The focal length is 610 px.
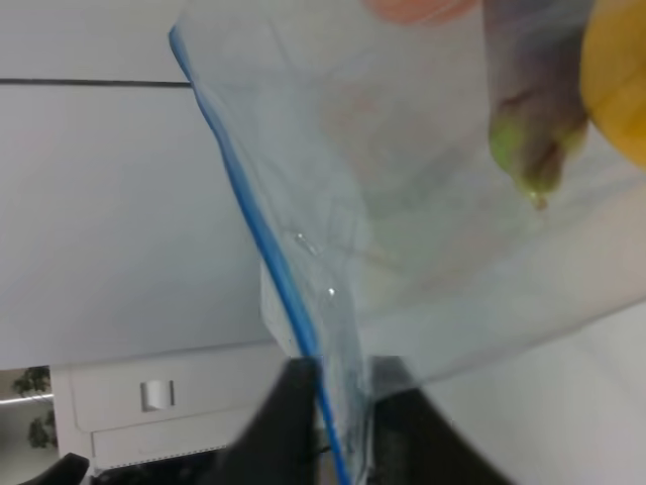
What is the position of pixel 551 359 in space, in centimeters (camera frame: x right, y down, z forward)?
(12.1, 5.9, 32.2)

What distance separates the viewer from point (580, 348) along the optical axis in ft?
1.00

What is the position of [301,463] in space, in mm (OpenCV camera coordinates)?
(-3, 30, 86)

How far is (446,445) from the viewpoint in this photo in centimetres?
8.6

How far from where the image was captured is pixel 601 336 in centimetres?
29.2

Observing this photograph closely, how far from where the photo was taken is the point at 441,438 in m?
0.09

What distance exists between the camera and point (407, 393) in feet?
0.33

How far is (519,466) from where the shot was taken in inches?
13.82

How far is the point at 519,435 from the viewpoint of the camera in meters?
0.35

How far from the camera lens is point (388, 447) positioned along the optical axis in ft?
0.31

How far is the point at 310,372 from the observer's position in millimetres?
108

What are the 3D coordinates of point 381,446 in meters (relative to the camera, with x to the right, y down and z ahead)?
(0.010, 0.033, 0.101)
